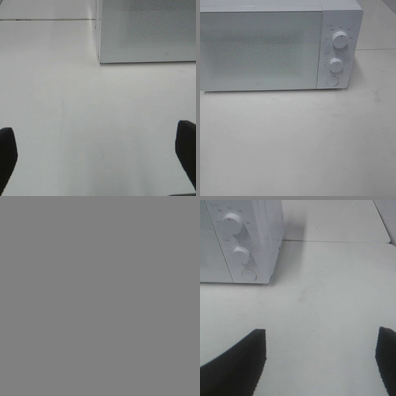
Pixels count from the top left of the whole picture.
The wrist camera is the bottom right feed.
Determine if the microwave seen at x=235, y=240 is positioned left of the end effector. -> yes
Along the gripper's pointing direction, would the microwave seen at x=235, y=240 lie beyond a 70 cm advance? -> no
